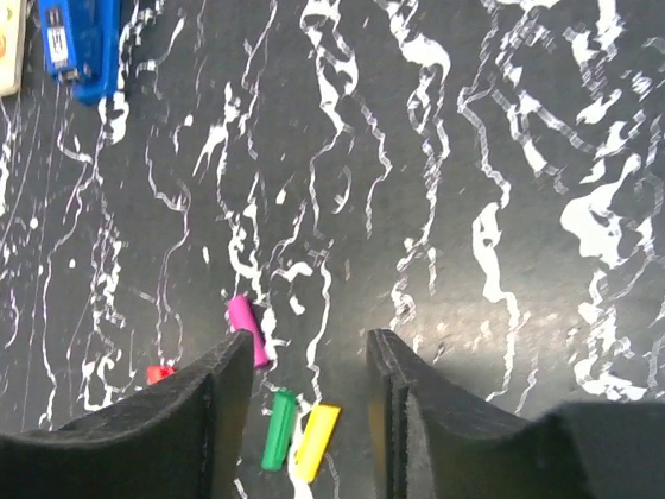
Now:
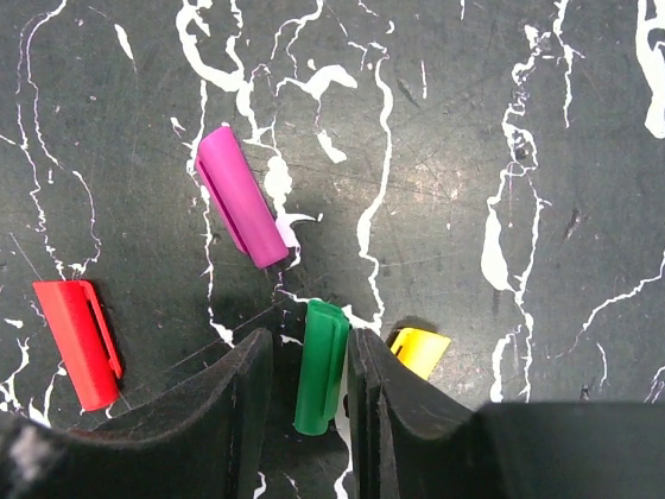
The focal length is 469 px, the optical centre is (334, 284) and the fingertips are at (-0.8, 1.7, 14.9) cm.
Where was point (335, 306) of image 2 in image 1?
[292, 393]
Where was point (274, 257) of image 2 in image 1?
[258, 363]
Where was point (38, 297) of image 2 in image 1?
[149, 374]
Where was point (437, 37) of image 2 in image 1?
[356, 247]
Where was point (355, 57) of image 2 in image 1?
[312, 258]
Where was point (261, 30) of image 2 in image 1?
[267, 247]
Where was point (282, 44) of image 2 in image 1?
[276, 254]
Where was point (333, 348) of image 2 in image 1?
[283, 417]
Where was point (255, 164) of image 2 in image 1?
[258, 314]
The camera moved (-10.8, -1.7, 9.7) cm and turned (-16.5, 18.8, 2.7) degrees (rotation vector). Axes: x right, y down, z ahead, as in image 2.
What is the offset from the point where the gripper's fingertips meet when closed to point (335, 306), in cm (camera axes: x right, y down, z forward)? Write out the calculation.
Same point in image 1: (292, 393)
Lens distortion: small
With the camera's turn undone = (292, 393) rotated by (16.5, -18.8, -2.7) degrees = (131, 264)
Disparity in x = 131 − 335 = -204 px
Pixels from centre = 131 − 334 = -203 px
Depth = (focal length × move right − pixels from centre × move ahead) ÷ disparity = (469 × (-10.8) − (-203) × 9.7) ÷ (-204) = (-5065.2 − (-1969.1)) ÷ (-204) = -3096.1 ÷ (-204) = 15.2 cm
Right of the camera = (x − centre x) × depth ÷ focal length = (335 − 334) × 15.2 ÷ 469 = 0.0 cm
Down from the camera = (y − centre y) × depth ÷ focal length = (306 − 284) × 15.2 ÷ 469 = 0.7 cm
From the fingertips = (right, down, depth) − fingertips = (0.0, 0.7, 15.2) − (-0.8, 1.7, 14.9) = (0.8, -1.0, 0.3) cm
Between the fingers? maybe
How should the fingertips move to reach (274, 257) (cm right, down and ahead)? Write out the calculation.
Same point in image 1: (258, 363)
Lens distortion: small
With the camera's turn undone = (258, 363) rotated by (16.5, -18.8, -2.7) degrees = (86, 235)
Disparity in x = 86 − 274 = -188 px
Pixels from centre = 86 − 334 = -248 px
Depth = (focal length × move right − pixels from centre × move ahead) ÷ disparity = (469 × (-10.8) − (-248) × 9.7) ÷ (-188) = (-5065.2 − (-2405.6)) ÷ (-188) = -2659.6 ÷ (-188) = 14.1 cm
Right of the camera = (x − centre x) × depth ÷ focal length = (274 − 334) × 14.1 ÷ 469 = -1.8 cm
Down from the camera = (y − centre y) × depth ÷ focal length = (257 − 284) × 14.1 ÷ 469 = -0.8 cm
From the fingertips = (right, down, depth) − fingertips = (-1.8, -0.8, 14.1) − (-0.8, 1.7, 14.9) = (-1.0, -2.5, -0.8) cm
Between the fingers? no
